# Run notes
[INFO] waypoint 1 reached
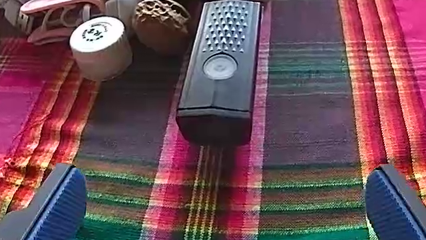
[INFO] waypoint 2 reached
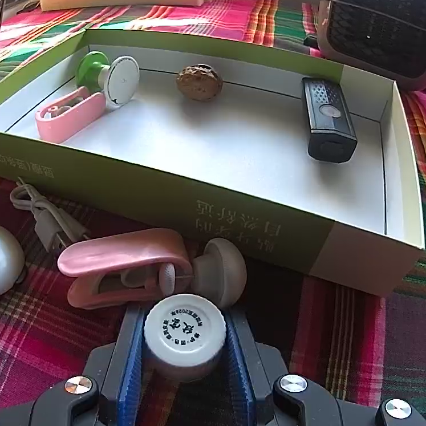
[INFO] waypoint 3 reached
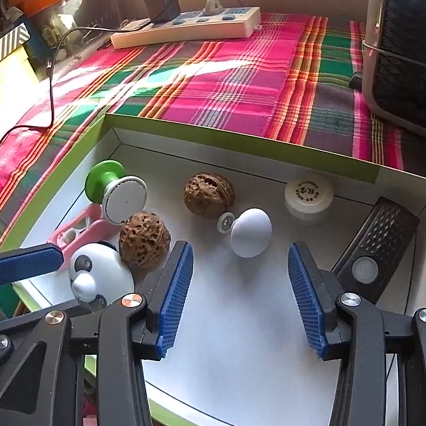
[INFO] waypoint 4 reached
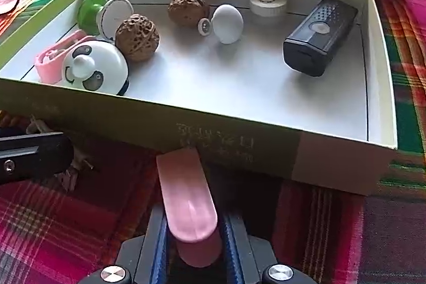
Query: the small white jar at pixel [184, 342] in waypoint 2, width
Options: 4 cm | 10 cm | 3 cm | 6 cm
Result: 3 cm
